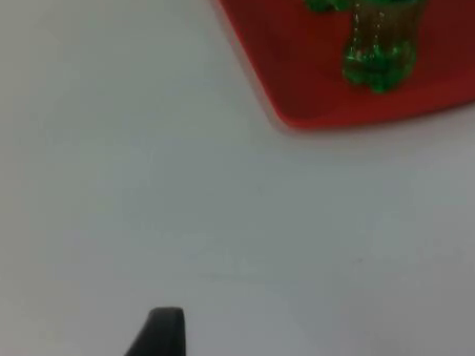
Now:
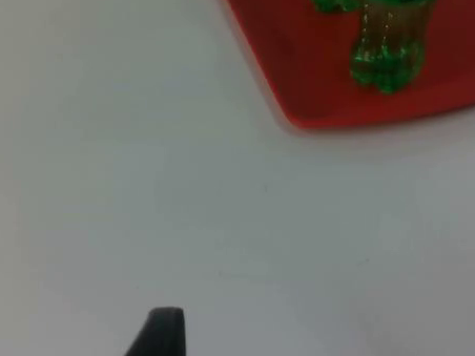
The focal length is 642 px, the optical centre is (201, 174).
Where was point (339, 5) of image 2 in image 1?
[331, 5]
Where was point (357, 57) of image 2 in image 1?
[349, 56]
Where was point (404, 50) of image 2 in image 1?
[395, 49]
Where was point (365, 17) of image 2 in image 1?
[356, 16]
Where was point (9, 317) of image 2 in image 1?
[3, 320]
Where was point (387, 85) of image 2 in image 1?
[379, 84]
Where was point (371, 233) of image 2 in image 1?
[364, 232]
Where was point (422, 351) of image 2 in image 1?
[416, 350]
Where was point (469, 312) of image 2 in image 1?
[462, 310]
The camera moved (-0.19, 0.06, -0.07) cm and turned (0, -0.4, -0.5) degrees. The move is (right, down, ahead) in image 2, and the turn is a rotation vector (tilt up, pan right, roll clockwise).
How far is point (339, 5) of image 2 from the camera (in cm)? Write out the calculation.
In image 1: (331, 5)
Lens distortion: small
With the camera's turn undone = (331, 5) rotated by (0, 0.4, 0.5) degrees = (337, 6)
Shift in x = 337 − 339 = -2 px, too small to triangulate
Depth ≈ 63.4 cm
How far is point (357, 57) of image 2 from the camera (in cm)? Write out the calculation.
In image 1: (349, 56)
Lens distortion: small
With the camera's turn undone = (349, 56) rotated by (0, 0.4, 0.5) degrees = (355, 57)
Shift in x = 355 − 357 = -2 px, too small to triangulate
Depth ≈ 55.9 cm
